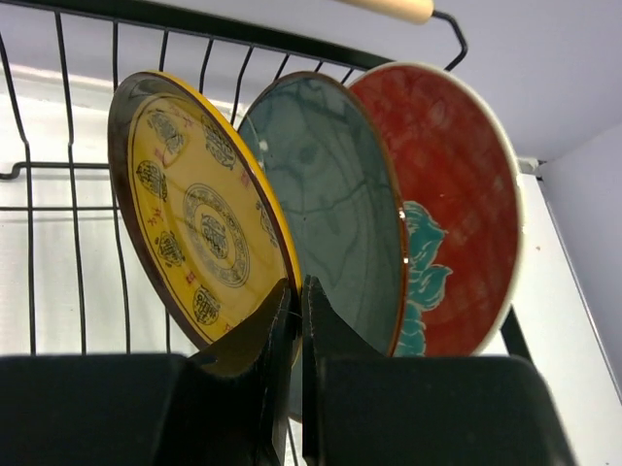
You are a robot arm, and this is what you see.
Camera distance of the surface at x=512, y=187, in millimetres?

184 millimetres

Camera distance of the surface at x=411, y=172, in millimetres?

258 millimetres

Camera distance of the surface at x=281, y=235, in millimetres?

133 millimetres

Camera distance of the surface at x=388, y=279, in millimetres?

166 millimetres

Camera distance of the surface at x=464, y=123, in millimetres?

208 millimetres

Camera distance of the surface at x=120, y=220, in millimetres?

302 millimetres

